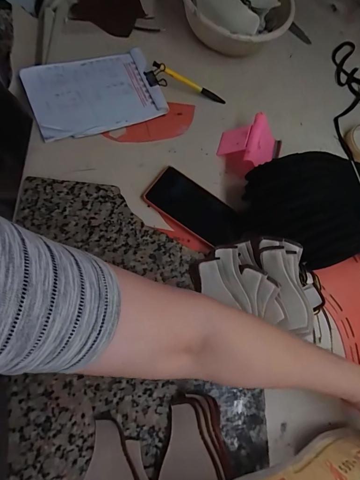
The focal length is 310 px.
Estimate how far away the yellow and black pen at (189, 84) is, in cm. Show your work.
Edge pixels: (153, 62), (225, 104)
True span parallel to the image plane ≈ 14.6 cm
Span in pixels = √((225 − 153)² + (104 − 62)²) = 83 px
Distance = focal length × true span ÷ span in pixels = 310 × 14.6 ÷ 83 = 54.5 cm
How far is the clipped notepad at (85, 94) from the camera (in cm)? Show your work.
Edge pixels: (31, 109), (160, 87)
True span parallel to the image plane ≈ 21.3 cm
Span in pixels = √((160 − 31)² + (109 − 87)²) = 131 px
Distance = focal length × true span ÷ span in pixels = 310 × 21.3 ÷ 131 = 50.4 cm
